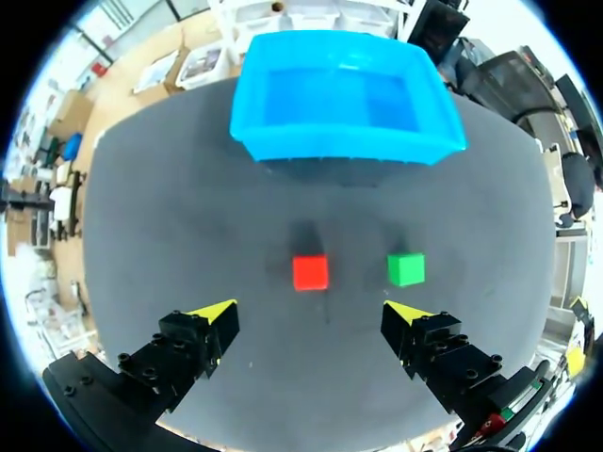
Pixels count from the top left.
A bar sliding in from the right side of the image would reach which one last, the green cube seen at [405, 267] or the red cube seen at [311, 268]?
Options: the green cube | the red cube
the red cube
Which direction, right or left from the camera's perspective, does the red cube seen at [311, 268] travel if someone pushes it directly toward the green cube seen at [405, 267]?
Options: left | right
right
